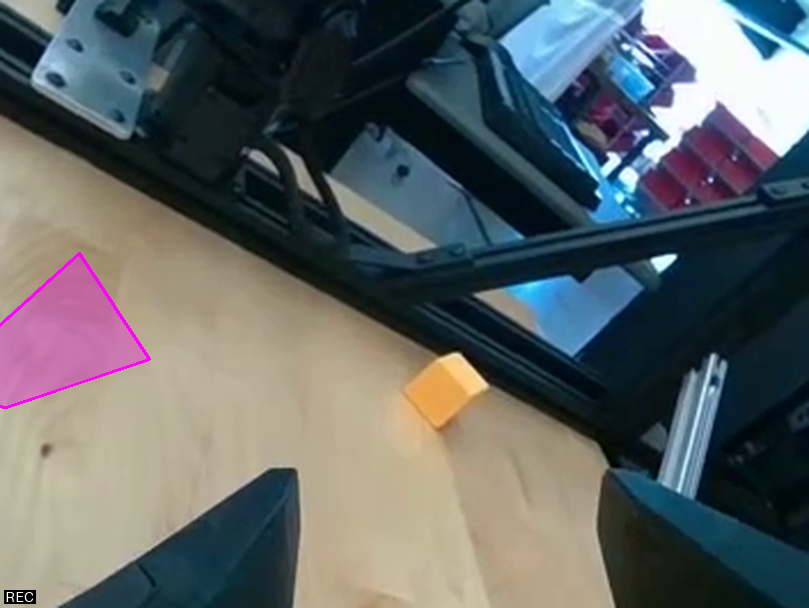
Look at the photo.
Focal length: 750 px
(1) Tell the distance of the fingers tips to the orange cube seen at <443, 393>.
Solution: 300 mm.
